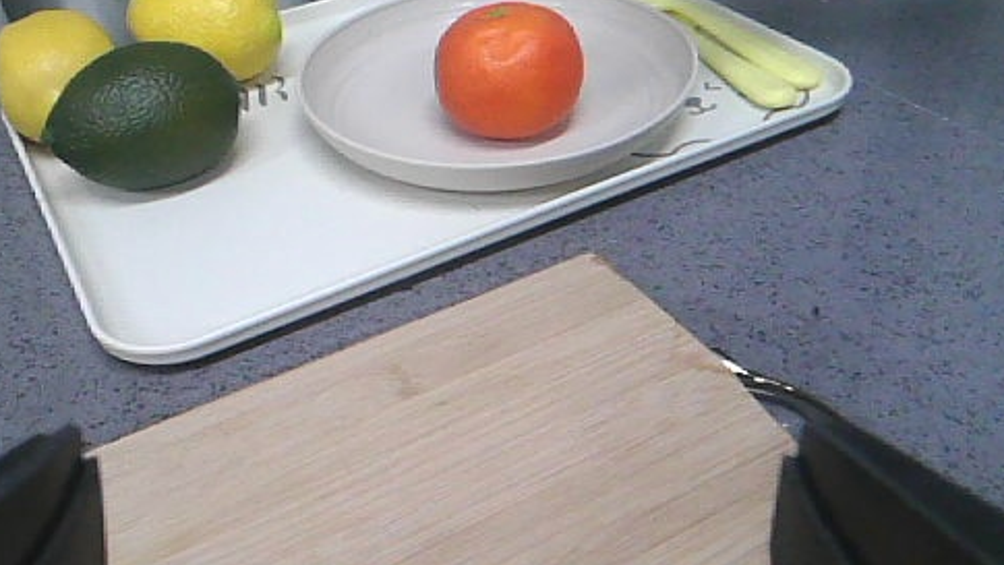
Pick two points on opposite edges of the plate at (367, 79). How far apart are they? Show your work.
Actual span ≈ 18.9 cm
Opposite edges: (301, 87), (690, 87)
Apparent span = 690 - 301 = 389 px
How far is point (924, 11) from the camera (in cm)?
58.3
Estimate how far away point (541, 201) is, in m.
0.449
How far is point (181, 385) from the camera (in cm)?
37.5
